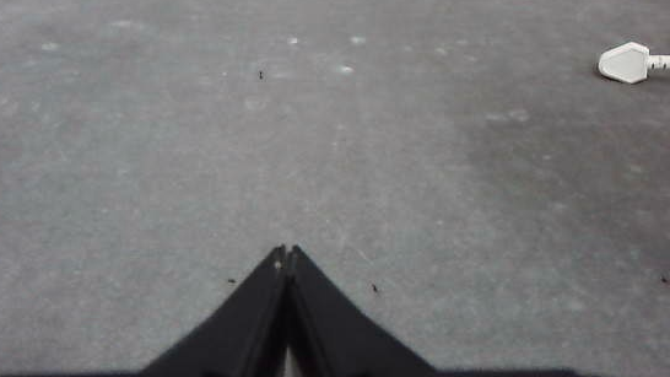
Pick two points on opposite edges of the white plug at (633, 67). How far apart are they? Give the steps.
Actual size ≈ 3.4 cm
Endpoints: (633, 42), (633, 84)
Size in the image = 84 − 42 = 42 px
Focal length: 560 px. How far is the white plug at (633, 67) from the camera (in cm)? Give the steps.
Distance from the camera = focal length × actual size ÷ size in the image = 560 × 3.4 ÷ 42 = 45.3 cm
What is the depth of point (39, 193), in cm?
34.4
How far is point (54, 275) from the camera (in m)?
0.285
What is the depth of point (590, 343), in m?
0.249
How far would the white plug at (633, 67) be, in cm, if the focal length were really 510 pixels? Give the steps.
Distance from the camera = focal length × actual size ÷ size in the image = 510 × 3.4 ÷ 42 = 41.3 cm
